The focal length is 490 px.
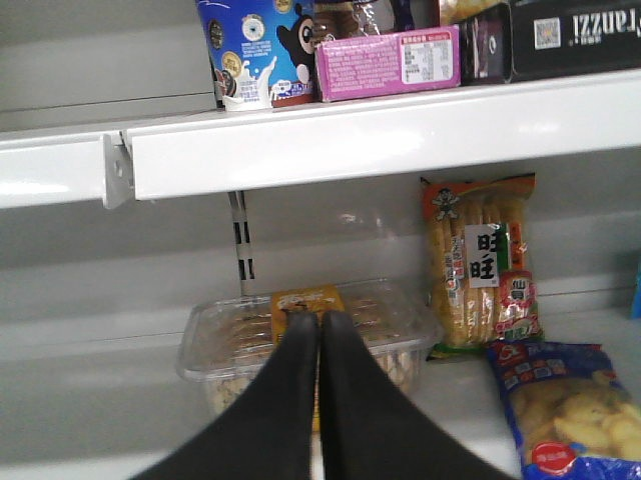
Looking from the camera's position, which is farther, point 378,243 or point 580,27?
point 378,243

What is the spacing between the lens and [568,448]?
37.2cm

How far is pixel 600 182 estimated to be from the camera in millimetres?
620

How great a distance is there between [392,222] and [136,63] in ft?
1.162

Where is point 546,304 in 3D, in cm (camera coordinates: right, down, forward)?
(29.4, 10.3, 64.7)

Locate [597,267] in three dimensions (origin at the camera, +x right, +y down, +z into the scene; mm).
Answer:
(360, 55, 648)

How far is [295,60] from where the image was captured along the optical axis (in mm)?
341

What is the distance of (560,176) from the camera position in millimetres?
618

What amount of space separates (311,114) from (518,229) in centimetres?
42.4

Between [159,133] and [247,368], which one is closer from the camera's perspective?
[159,133]

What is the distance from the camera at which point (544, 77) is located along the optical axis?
254 mm

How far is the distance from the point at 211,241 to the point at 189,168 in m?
0.420

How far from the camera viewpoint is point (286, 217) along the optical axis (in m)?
0.620

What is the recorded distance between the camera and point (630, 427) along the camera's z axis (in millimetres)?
387

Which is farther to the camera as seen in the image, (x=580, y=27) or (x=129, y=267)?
(x=129, y=267)

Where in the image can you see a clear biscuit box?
(230, 345)

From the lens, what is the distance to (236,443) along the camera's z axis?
6.6 cm
